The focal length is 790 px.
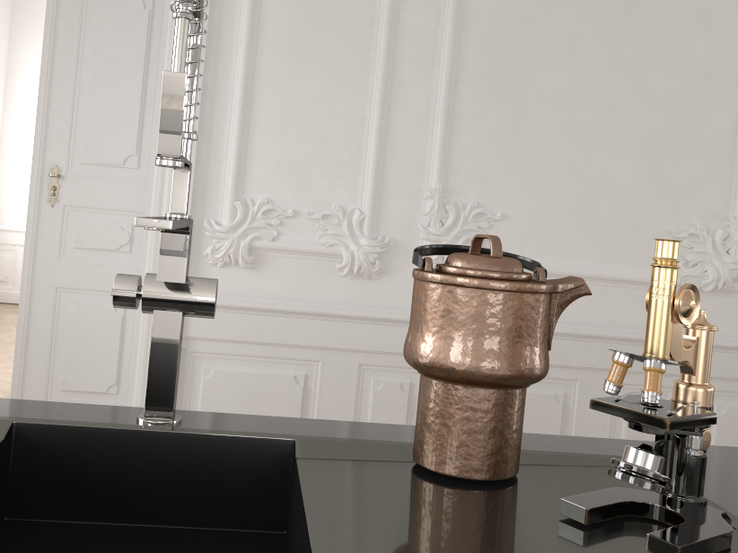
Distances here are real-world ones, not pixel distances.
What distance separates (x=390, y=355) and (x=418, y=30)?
1422 millimetres

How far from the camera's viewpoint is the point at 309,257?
3.41m

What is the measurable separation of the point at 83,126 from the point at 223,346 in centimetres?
134

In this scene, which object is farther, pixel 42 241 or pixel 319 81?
pixel 42 241

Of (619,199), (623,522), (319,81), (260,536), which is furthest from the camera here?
(619,199)

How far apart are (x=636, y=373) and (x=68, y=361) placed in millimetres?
2671

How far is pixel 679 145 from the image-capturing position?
362cm

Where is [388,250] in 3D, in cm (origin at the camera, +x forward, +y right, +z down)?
(346, 8, -11)

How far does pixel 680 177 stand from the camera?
3.63 m

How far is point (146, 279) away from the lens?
3.29 feet

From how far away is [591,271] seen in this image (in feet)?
11.7

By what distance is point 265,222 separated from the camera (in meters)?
3.36

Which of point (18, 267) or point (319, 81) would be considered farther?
point (18, 267)

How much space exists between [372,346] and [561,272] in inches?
35.5

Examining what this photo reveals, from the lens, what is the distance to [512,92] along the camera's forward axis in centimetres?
349

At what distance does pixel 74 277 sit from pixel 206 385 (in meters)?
0.98

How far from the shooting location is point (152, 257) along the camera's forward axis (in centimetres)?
331

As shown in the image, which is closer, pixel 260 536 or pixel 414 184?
pixel 260 536

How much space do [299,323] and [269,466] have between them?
7.92 ft

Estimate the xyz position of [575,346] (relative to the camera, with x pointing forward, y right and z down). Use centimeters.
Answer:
(359, 92, 31)

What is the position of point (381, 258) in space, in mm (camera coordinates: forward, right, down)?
(3462, 52, -77)

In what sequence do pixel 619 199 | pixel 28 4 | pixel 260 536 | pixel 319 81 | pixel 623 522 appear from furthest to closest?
pixel 28 4
pixel 619 199
pixel 319 81
pixel 260 536
pixel 623 522

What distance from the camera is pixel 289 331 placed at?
3.40m
